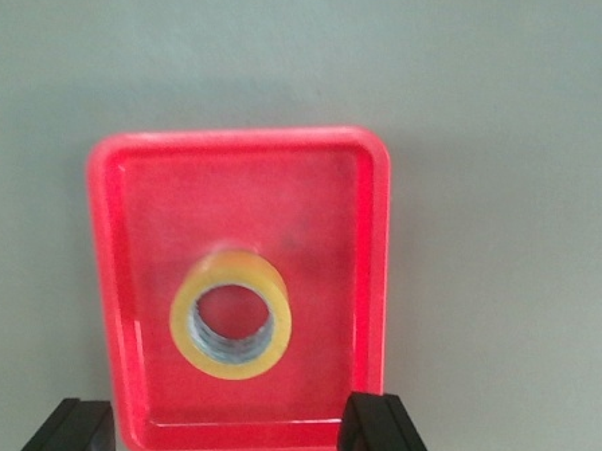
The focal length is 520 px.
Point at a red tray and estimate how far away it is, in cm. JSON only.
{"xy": [289, 196], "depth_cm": 48.5}
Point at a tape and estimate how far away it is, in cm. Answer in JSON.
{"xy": [217, 355], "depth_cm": 48.9}
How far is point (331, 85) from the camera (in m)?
0.459
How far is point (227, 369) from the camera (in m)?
0.484
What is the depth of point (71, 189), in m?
0.487
